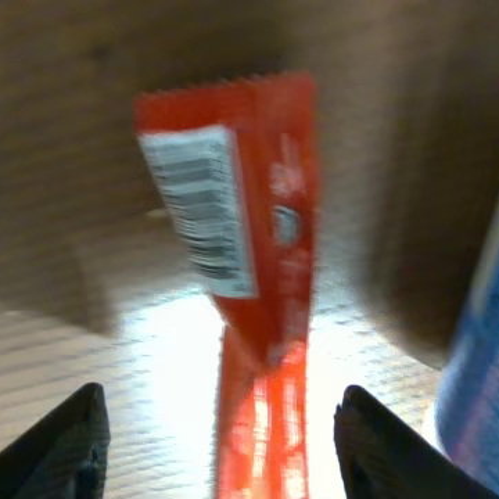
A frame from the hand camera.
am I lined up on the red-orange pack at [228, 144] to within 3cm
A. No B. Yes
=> A
